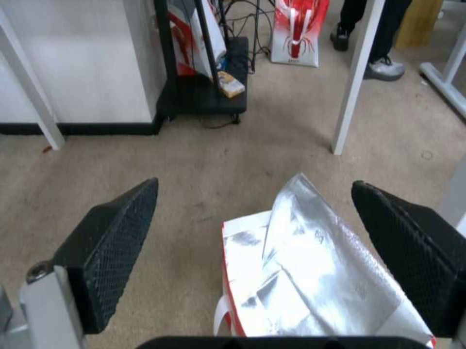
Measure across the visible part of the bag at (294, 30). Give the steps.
Real size ≈ 25.6 cm
Edges: (273, 28), (319, 33)
Apparent size = √((319 - 273)² + (33 - 28)²) = 46 px
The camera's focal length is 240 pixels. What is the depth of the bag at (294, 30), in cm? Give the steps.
Depth = focal length · real size / apparent size = 240 · 25.6 / 46 = 133.6 cm
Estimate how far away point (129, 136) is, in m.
1.06
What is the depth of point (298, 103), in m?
1.19
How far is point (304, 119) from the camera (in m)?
1.10
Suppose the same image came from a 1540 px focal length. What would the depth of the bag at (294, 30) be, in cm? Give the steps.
Depth = focal length · real size / apparent size = 1540 · 25.6 / 46 = 857.0 cm
